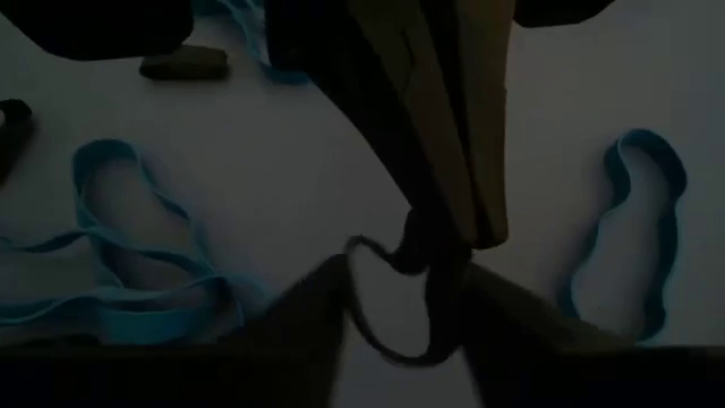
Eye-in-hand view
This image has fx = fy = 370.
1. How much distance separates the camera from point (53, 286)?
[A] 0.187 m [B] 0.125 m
[A]
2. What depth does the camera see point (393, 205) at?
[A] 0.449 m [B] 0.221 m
[B]
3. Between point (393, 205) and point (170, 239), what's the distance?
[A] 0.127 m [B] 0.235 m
[A]
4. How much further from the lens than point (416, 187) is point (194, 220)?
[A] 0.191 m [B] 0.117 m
[B]
